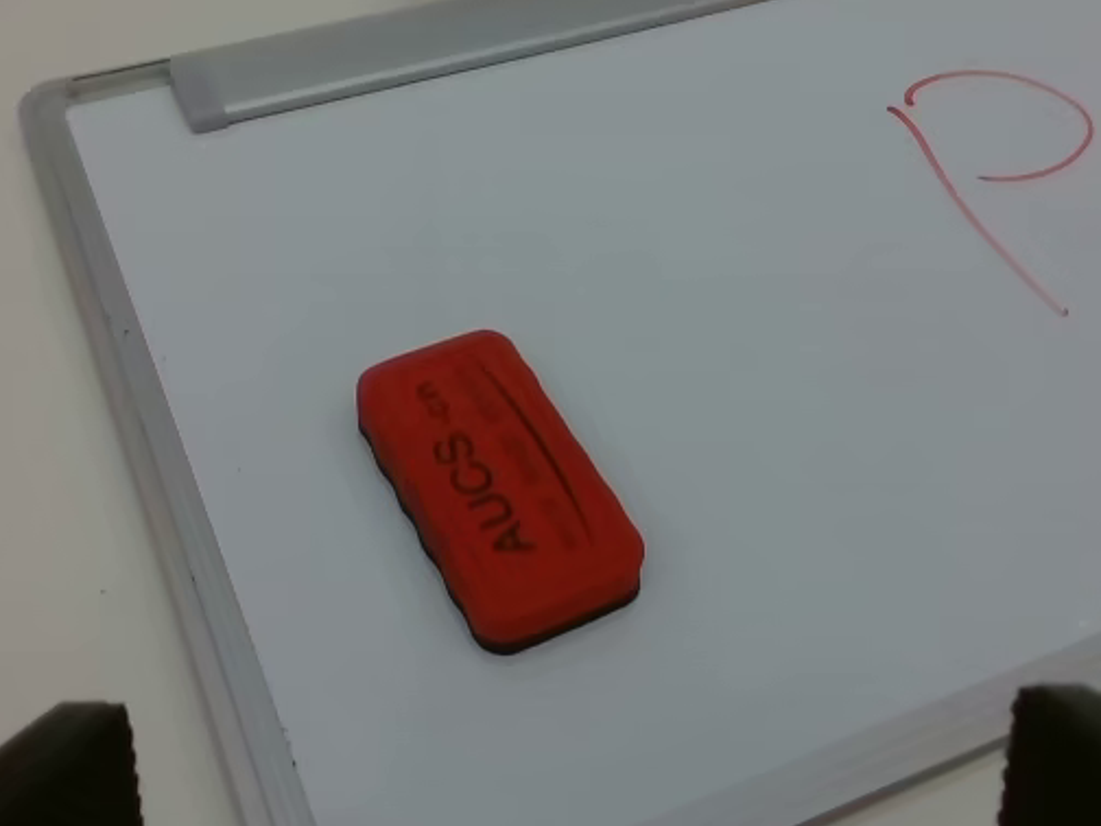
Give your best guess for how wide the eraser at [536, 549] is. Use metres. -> 0.059 m
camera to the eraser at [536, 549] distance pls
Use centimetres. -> 40.4 cm
